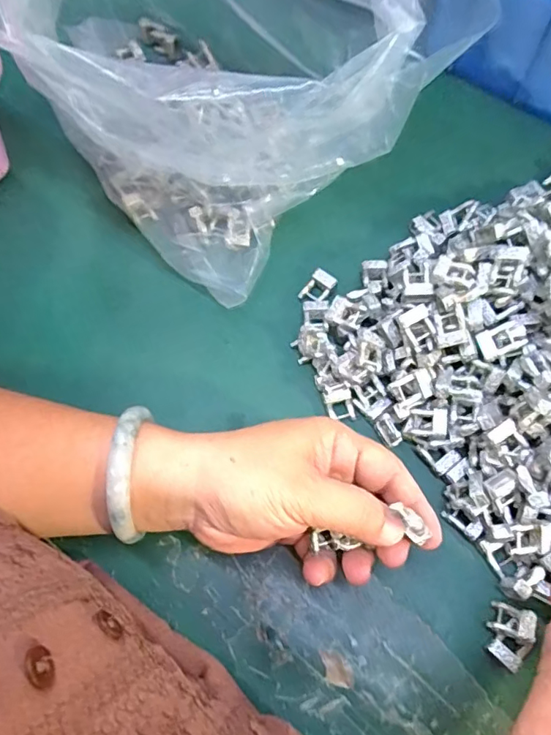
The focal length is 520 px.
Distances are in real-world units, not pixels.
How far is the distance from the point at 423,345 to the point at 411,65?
0.527 feet

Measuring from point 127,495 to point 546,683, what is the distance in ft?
0.631

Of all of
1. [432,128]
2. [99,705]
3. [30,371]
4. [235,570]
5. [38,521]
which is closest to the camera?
[99,705]

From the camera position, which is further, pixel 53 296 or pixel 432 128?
pixel 432 128

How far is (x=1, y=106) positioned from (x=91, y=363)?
21.4 centimetres

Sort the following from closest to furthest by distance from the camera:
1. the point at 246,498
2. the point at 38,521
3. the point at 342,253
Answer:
the point at 246,498 → the point at 38,521 → the point at 342,253

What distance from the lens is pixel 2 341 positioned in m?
0.342

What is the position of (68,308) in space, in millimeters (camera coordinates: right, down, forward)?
(-138, -37, 350)

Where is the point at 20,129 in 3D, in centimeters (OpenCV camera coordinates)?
(-19.0, -17.5, 40.7)

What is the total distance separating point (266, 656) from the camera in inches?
10.29

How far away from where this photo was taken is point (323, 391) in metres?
0.310

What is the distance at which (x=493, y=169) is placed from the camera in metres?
0.389

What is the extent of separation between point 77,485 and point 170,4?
0.369 meters

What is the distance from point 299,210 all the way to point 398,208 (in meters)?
0.068

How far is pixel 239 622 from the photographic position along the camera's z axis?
0.883ft

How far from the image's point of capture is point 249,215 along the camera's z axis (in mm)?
363

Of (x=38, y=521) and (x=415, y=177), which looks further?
(x=415, y=177)

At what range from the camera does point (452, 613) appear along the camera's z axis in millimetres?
271

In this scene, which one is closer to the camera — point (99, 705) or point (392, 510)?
point (99, 705)

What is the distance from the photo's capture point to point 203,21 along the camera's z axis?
16.86 inches

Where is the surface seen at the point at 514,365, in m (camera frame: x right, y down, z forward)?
(0.132, 0.000, 0.289)

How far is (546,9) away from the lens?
1.167ft

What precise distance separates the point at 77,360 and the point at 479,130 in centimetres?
33.1
